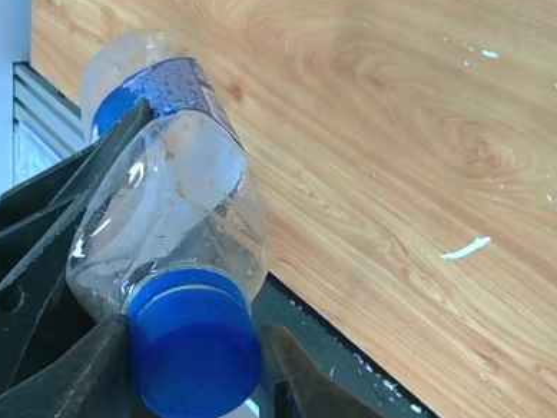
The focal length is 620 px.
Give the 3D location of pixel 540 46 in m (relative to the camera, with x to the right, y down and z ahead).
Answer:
(0.124, -0.077, 0.312)

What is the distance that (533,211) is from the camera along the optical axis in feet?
1.082

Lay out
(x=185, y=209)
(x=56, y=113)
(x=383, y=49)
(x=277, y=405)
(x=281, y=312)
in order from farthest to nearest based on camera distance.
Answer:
(x=56, y=113) > (x=281, y=312) > (x=383, y=49) > (x=185, y=209) > (x=277, y=405)

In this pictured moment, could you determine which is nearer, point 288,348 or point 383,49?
point 288,348

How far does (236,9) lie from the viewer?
452mm

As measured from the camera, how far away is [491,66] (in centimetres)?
33.1

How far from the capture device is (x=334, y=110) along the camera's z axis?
0.408 meters

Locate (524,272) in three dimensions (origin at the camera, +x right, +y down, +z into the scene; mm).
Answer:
(130, 35, 339)

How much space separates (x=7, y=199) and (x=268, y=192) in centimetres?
25.8

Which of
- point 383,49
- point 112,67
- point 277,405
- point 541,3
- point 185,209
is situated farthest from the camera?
point 383,49

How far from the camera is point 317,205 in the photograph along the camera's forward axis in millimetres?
435

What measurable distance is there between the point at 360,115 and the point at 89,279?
0.826 ft

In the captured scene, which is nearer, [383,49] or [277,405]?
[277,405]

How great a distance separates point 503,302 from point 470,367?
49mm

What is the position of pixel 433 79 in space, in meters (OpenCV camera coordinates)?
(0.084, -0.071, 0.355)

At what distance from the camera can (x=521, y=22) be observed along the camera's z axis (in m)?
0.317

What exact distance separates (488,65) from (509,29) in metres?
0.019

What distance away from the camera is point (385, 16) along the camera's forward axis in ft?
1.207

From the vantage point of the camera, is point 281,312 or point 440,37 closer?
point 440,37

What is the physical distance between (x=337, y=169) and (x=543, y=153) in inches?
5.21

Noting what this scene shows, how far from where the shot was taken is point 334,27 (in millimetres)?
396

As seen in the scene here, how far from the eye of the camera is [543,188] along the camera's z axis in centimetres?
32.4

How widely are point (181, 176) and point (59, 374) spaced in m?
0.088
